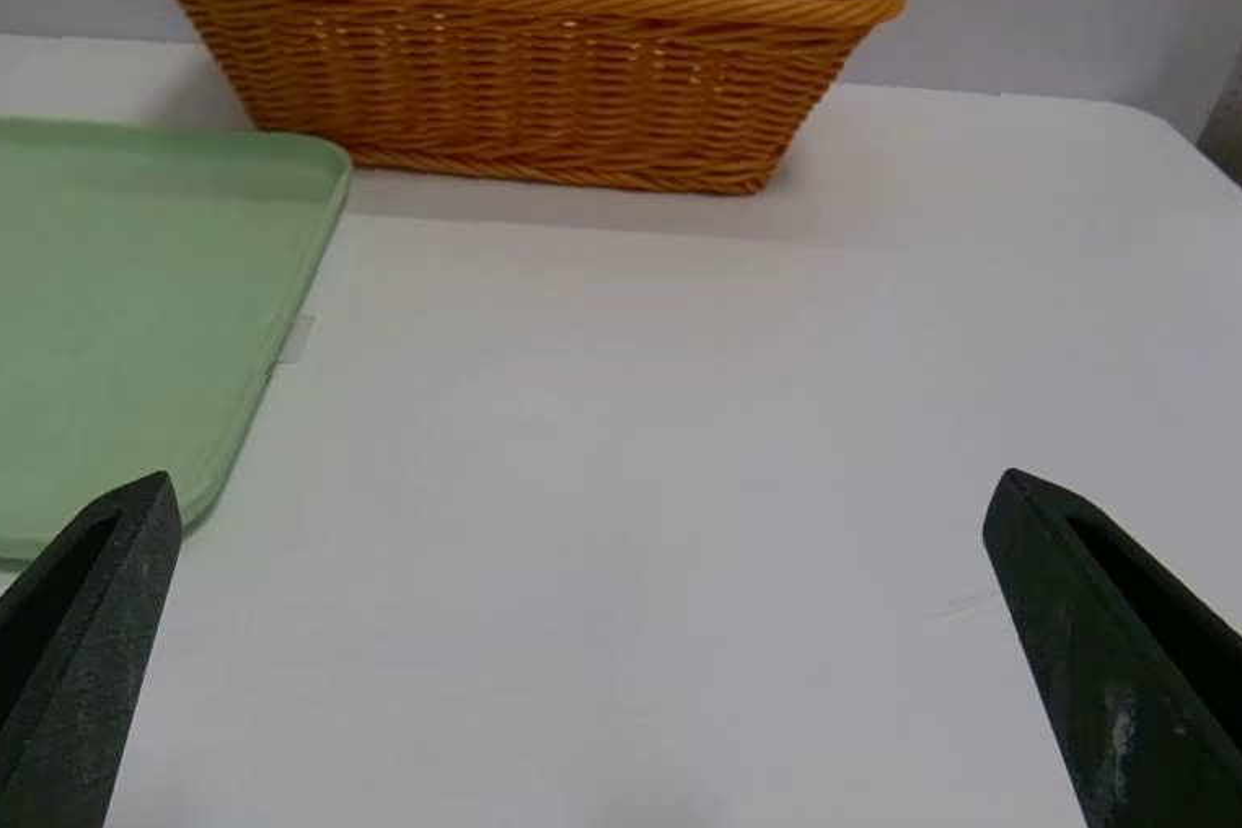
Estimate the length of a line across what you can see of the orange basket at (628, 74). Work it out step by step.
Actual size ≈ 24.4 cm
Edge pixels: (227, 75), (836, 75)
Apparent size = 836 - 227 = 609 px
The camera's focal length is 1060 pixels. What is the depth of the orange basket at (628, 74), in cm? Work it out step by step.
Distance = focal length · actual size / apparent size = 1060 · 24.4 / 609 = 42.5 cm
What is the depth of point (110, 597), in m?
0.099
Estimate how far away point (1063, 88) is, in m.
0.573
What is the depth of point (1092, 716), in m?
0.097
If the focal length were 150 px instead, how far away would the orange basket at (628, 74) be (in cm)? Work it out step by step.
Distance = focal length · actual size / apparent size = 150 · 24.4 / 609 = 6.0 cm
